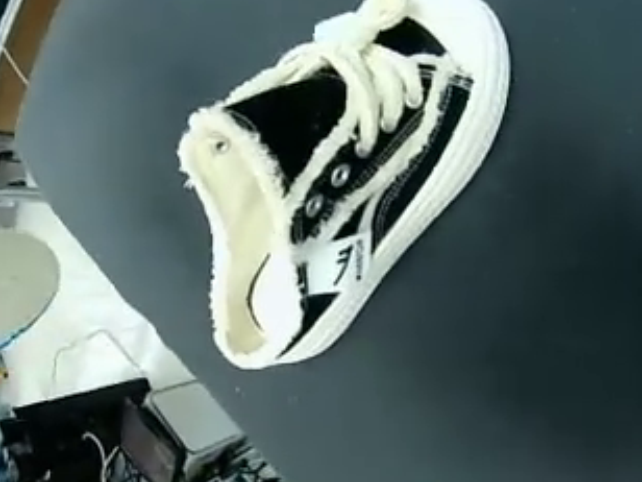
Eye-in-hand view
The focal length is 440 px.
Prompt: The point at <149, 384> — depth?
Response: 154.2 cm

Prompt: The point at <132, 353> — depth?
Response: 163.8 cm

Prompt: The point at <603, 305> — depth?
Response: 19.9 cm

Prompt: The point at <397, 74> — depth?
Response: 19.0 cm

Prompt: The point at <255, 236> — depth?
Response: 26.6 cm

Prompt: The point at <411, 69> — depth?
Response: 19.3 cm

